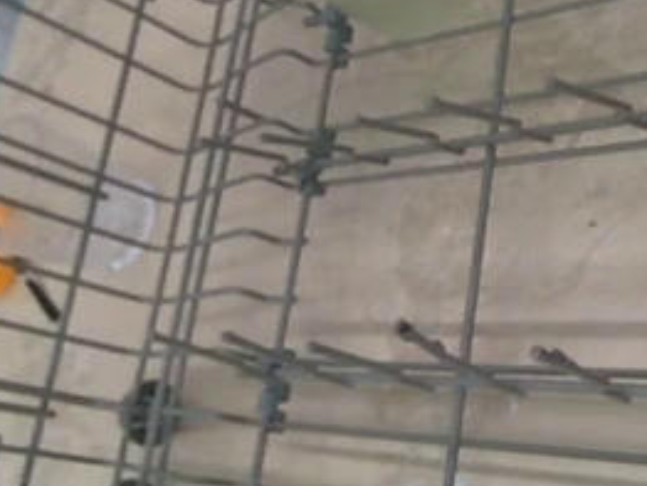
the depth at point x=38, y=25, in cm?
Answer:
84.5 centimeters
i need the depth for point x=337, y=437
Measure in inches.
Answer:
18.4 inches
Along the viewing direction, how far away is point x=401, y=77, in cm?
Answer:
50.9 centimeters
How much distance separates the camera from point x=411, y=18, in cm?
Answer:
42.8 centimeters
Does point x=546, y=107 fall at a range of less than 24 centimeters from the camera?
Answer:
no
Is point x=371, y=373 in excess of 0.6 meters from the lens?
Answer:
no
